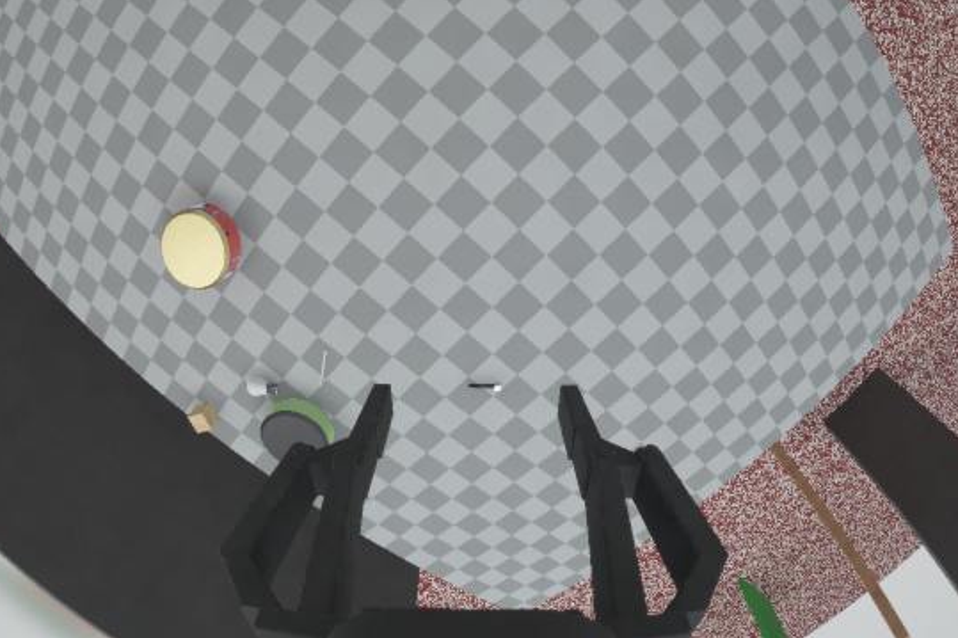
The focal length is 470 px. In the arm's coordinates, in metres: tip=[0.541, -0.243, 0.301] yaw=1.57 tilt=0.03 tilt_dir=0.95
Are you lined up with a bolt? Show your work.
Bolt: pixel (486, 386)
Going straight down, the gripper lands at: (469, 226)
Offset right in the image ≈ 0.017 m
Offset up in the image ≈ -0.171 m
Image right, in the arm's axes = (cos(yaw), sin(yaw)) = (cos(1.57), sin(1.57)) = (0.001, 1.000)
Image up, in the arm's axes = (-sin(yaw), cos(yaw)) = (-1.000, 0.001)
Move = offset right * image right + offset up * image up = 0.017 * (0.001, 1.000) + (-0.171) * (-1.000, 0.001) = (0.171, 0.017) m
New position = tip + move = (0.541, -0.243) + (0.171, 0.017) = (0.712, -0.226) m
Length of the move = sqrt(0.171^2 + 0.017^2) = 0.172 m
Lined up (within 0.02 m)? 0.172 >= 0.02, so no
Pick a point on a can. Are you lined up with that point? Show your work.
Can: pixel (201, 246)
Going straight down, the gripper lands at: (469, 226)
Offset right in the image ≈ -0.262 m
Offset up in the image ≈ 0.001 m
Image right, in the arm's axes = (cos(yaw), sin(yaw)) = (cos(1.57), sin(1.57)) = (0.001, 1.000)
Image up, in the arm's axes = (-sin(yaw), cos(yaw)) = (-1.000, 0.001)
Move = offset right * image right + offset up * image up = -0.262 * (0.001, 1.000) + 0.001 * (-1.000, 0.001) = (-0.001, -0.262) m
New position = tip + move = (0.541, -0.243) + (-0.001, -0.262) = (0.540, -0.505) m
Length of the move = sqrt((-0.001)^2 + (-0.262)^2) = 0.262 m
Lined up (within 0.02 m)? 0.262 >= 0.02, so no
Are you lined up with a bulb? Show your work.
Bulb: pixel (262, 386)
Going straight down, the gripper lands at: (469, 226)
Offset right in the image ≈ -0.233 m
Offset up in the image ≈ -0.168 m
Image right, in the arm's axes = (cos(yaw), sin(yaw)) = (cos(1.57), sin(1.57)) = (0.001, 1.000)
Image up, in the arm's axes = (-sin(yaw), cos(yaw)) = (-1.000, 0.001)
Move = offset right * image right + offset up * image up = -0.233 * (0.001, 1.000) + (-0.168) * (-1.000, 0.001) = (0.168, -0.233) m
New position = tip + move = (0.541, -0.243) + (0.168, -0.233) = (0.709, -0.476) m
Length of the move = sqrt(0.168^2 + (-0.233)^2) = 0.287 m
Lined up (within 0.02 m)? 0.287 >= 0.02, so no
